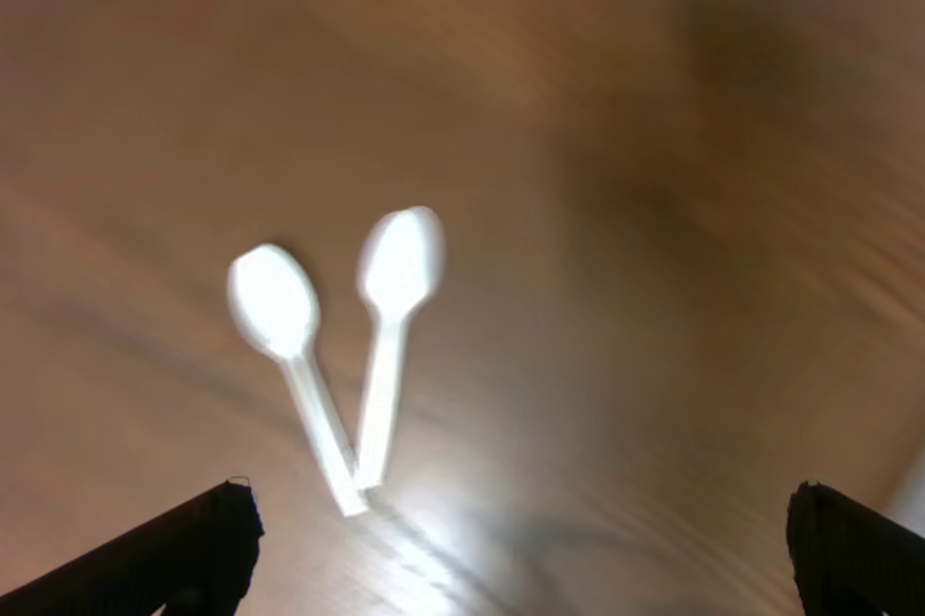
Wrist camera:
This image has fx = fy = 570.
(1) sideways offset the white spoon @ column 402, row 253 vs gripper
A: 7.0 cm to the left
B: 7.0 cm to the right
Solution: A
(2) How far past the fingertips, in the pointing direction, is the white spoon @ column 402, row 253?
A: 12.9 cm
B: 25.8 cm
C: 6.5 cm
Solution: B
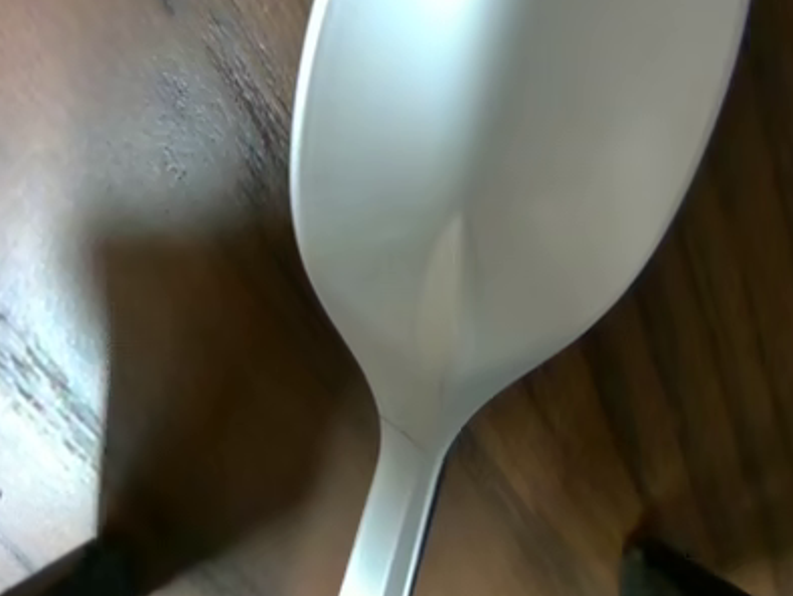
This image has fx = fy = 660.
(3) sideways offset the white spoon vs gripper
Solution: 1.5 cm to the right.
